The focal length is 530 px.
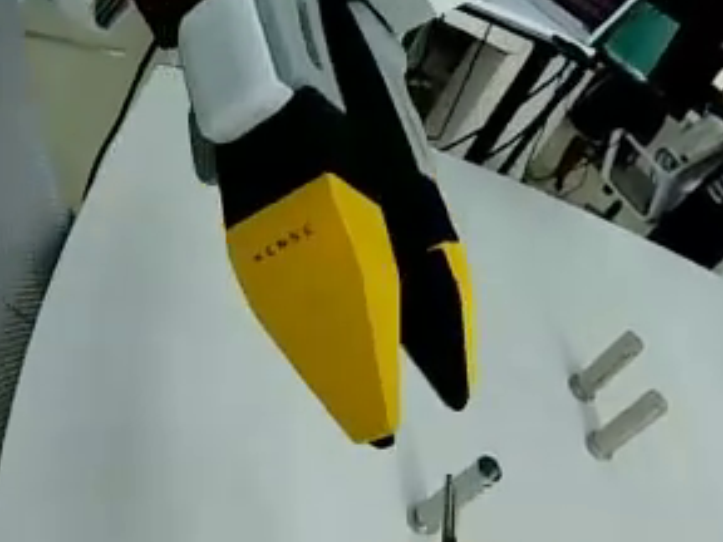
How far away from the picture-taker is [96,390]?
0.764 ft

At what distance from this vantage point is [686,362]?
20.00 inches

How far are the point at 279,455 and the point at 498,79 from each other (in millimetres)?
2045

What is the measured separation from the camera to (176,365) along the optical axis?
26.4 centimetres

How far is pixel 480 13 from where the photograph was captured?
533 mm

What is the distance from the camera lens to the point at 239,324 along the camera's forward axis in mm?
300

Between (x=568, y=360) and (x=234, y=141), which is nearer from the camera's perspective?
(x=234, y=141)

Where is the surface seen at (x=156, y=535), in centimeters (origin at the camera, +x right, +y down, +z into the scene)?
(-9.1, 11.0, 19.6)

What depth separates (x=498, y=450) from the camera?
0.310m

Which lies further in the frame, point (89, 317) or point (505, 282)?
point (505, 282)

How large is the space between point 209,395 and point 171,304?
0.061 m

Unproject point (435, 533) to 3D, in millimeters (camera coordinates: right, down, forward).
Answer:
(36, 136, 250)

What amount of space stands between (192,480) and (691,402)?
475 mm

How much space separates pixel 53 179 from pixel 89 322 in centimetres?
10.3

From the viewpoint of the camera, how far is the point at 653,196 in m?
1.972

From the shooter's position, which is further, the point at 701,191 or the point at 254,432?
the point at 701,191

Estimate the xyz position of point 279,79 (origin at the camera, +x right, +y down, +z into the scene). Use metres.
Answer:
(-0.017, -0.039, 0.103)

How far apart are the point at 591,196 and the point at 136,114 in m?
2.324

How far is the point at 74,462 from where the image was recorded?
0.202 metres

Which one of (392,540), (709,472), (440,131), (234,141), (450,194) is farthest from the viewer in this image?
(440,131)

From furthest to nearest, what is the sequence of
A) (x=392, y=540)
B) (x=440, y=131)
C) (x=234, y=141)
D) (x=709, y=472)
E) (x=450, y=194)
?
(x=440, y=131) > (x=450, y=194) > (x=709, y=472) > (x=392, y=540) > (x=234, y=141)

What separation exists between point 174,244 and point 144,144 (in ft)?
0.371

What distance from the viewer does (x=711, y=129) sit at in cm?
275.6
